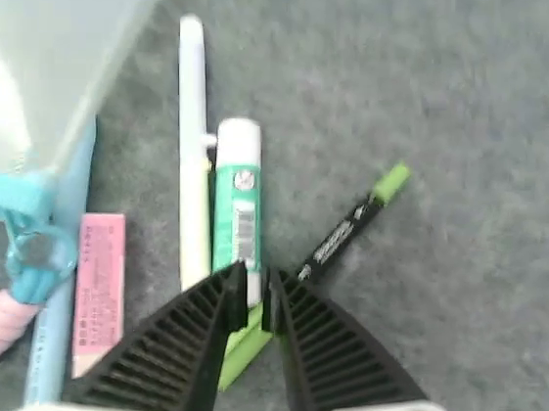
Assess if the point at column 445, row 246 is at a larger distance from the camera than the point at column 120, row 380.
Yep.
